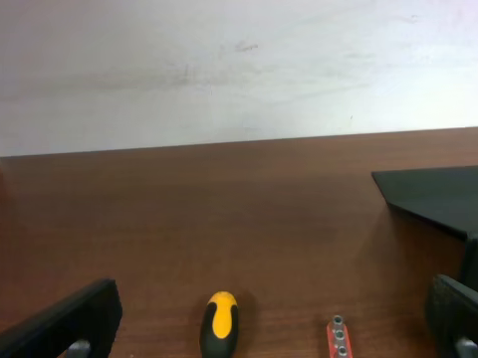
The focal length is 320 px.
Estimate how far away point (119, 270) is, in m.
0.34
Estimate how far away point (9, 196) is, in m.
0.48
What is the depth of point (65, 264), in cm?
35.4
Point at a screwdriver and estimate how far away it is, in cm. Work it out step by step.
Location: (219, 327)
Edges: (202, 324), (237, 324)
Size in pixels = 237 - 202 = 35 px
True size: about 2.7 cm
Depth = focal length * true size / size in pixels = 320 * 2.7 / 35 = 24.7 cm
